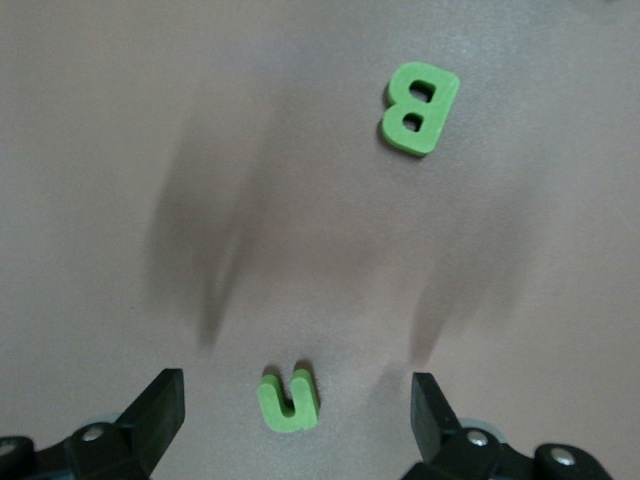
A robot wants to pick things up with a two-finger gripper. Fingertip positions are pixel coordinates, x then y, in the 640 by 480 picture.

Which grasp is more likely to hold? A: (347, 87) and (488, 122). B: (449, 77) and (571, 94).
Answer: A

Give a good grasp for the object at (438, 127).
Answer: [[357, 100], [475, 124]]

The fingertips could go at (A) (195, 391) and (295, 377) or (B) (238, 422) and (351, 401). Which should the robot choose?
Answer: B

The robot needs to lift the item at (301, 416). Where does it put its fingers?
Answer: [[239, 406], [341, 390]]

